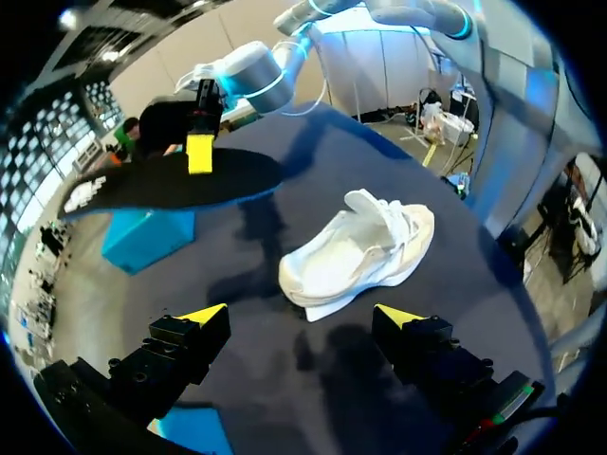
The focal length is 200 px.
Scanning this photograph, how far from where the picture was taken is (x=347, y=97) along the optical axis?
1893 millimetres

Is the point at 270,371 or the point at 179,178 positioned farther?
the point at 270,371

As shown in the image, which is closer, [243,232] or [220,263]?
[220,263]

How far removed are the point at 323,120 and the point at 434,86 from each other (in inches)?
98.49

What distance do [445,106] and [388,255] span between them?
2.894 m

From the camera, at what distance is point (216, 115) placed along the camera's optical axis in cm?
20.0

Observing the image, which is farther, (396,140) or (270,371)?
(396,140)

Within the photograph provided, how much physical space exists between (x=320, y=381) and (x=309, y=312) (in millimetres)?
115

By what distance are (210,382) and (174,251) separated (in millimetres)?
360

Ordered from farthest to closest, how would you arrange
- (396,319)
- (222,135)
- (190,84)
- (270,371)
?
(222,135), (270,371), (190,84), (396,319)

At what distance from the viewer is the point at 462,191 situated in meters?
0.844

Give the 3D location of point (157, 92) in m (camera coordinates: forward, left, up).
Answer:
(1.409, 1.643, 1.599)

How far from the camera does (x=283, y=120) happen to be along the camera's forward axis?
0.816 meters

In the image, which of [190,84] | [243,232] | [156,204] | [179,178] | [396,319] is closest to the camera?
[396,319]

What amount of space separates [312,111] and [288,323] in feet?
2.877

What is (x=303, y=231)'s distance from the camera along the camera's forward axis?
41.5 cm

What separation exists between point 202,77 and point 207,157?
7.46 inches

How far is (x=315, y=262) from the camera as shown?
0.907 feet

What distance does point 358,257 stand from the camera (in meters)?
0.315

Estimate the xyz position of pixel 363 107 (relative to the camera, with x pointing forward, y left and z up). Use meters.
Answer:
(2.036, -0.761, 1.533)

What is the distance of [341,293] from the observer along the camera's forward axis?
0.814 ft

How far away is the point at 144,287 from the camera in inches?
16.76

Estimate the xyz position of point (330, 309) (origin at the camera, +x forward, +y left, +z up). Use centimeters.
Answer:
(29.1, -4.4, -11.9)
